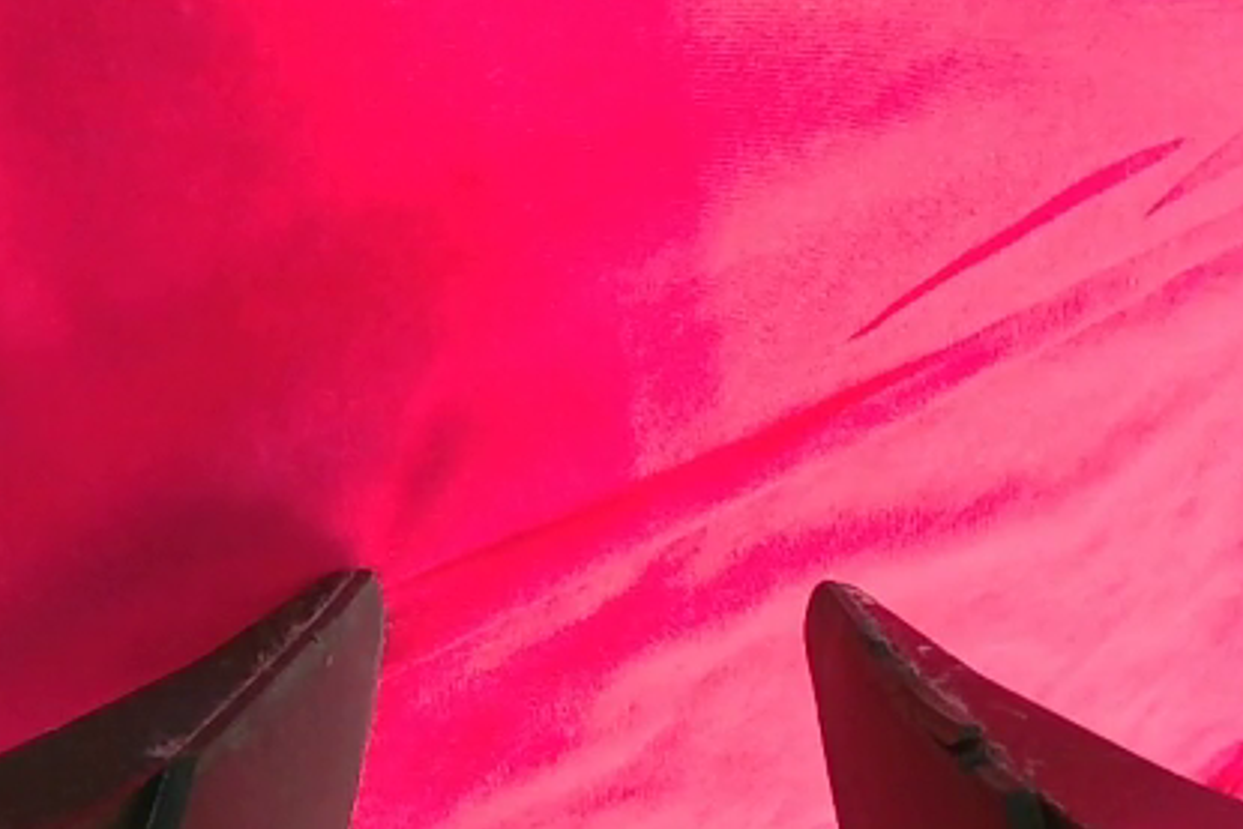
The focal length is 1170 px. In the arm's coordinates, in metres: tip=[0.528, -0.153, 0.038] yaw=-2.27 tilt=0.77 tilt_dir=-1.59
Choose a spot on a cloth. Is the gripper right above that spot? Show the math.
Cloth: at (630, 184)
Spot straight below the gripper: (507, 544)
Gap right in the image: about 0.018 m
Gap up in the image: about 0.048 m
Image right, in the arm's axes = (cos(yaw), sin(yaw)) = (cos(-2.27), sin(-2.27)) = (-0.644, -0.765)
Image up, in the arm's axes = (-sin(yaw), cos(yaw)) = (0.765, -0.644)
Move = gap right * image right + gap up * image up = 0.018 * (-0.644, -0.765) + 0.048 * (0.765, -0.644) = (0.025, -0.045) m
Goal = tip + move = (0.528, -0.153) + (0.025, -0.045) = (0.553, -0.198) m
Distance to move = sqrt(0.025^2 + (-0.045)^2) = 0.051 m
Lined up (within 0.02 m)? 0.051 >= 0.02, so no
